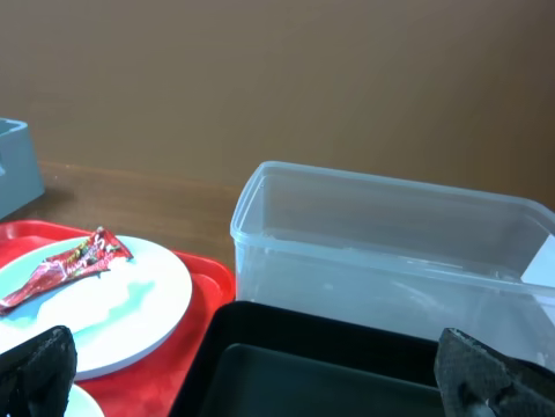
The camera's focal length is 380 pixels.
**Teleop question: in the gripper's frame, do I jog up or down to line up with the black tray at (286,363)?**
Down

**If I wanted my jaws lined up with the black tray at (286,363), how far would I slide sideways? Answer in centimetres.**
Right by 2.5 cm

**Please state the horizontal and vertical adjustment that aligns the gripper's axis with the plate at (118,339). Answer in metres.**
Left by 0.116 m, down by 0.159 m

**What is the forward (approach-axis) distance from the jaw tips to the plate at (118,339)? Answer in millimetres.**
166 mm

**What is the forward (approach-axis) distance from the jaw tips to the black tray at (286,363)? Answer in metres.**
0.160 m

